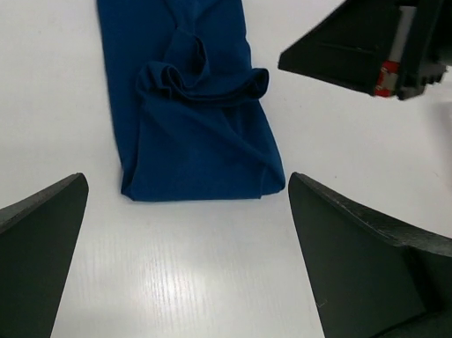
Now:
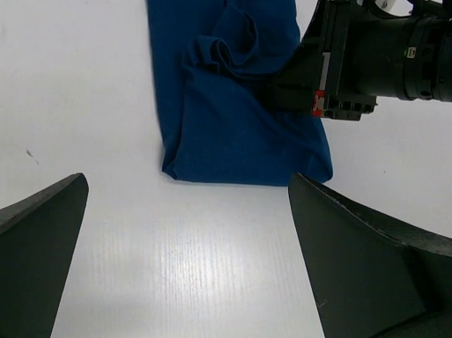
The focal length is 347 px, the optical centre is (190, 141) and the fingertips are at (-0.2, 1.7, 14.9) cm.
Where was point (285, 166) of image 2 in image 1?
[240, 180]
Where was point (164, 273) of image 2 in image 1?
[128, 291]
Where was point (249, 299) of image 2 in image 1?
[211, 311]
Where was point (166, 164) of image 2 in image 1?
[124, 186]
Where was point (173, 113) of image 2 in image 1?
[129, 137]
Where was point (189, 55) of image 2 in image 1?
[142, 81]
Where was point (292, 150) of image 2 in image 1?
[246, 164]
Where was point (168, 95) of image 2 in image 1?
[124, 119]
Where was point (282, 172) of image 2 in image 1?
[237, 186]
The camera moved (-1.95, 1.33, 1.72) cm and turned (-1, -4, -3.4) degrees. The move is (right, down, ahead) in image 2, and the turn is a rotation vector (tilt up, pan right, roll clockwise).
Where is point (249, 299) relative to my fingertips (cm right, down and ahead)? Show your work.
In image 1: (211, 311)
Lens distortion: small
With the camera's turn undone = (211, 311) rotated by (1, 4, 3.4) degrees = (225, 306)
Parallax in x = 225 − 249 = -24 px
Pixels from centre = 225 − 190 = 35 px
Depth = (focal length × move right − pixels from centre × move ahead) ÷ parallax = (347 × (-1.95) − 35 × 1.72) ÷ (-24) = (-676.65 − 60.2) ÷ (-24) = -736.85 ÷ (-24) = 30.7 cm
Right of the camera = (x − centre x) × depth ÷ focal length = (249 − 190) × 30.7 ÷ 347 = 5.2 cm
Down from the camera = (y − centre y) × depth ÷ focal length = (299 − 141) × 30.7 ÷ 347 = 14.0 cm
Offset = (right, down, depth) − fingertips = (5.2, 14.0, 30.7) − (-0.2, 1.7, 14.9) = (5.4, 12.3, 15.8) cm
If I closed now, would that point be between the fingertips? no
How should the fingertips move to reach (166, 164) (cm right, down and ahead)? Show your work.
In image 1: (124, 186)
Lens distortion: small
With the camera's turn undone = (124, 186) rotated by (1, 4, 3.4) degrees = (147, 176)
Parallax in x = 147 − 166 = -19 px
Pixels from centre = 147 − 190 = -43 px
Depth = (focal length × move right − pixels from centre × move ahead) ÷ parallax = (347 × (-1.95) − (-43) × 1.72) ÷ (-19) = (-676.65 − (-73.96)) ÷ (-19) = -602.69 ÷ (-19) = 31.7 cm
Right of the camera = (x − centre x) × depth ÷ focal length = (166 − 190) × 31.7 ÷ 347 = -2.2 cm
Down from the camera = (y − centre y) × depth ÷ focal length = (164 − 141) × 31.7 ÷ 347 = 2.1 cm
Offset = (right, down, depth) − fingertips = (-2.2, 2.1, 31.7) − (-0.2, 1.7, 14.9) = (-2.0, 0.4, 16.8) cm
If I closed now, would that point be between the fingertips? no
